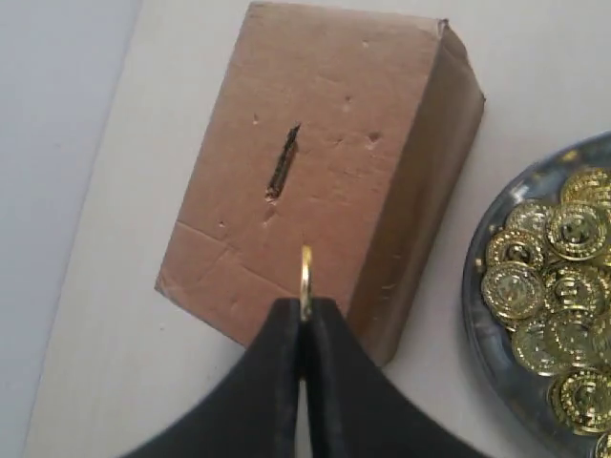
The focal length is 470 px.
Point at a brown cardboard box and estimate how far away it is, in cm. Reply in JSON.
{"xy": [380, 90], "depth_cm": 24.6}
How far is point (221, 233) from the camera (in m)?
0.29
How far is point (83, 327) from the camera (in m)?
0.51
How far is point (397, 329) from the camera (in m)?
0.31
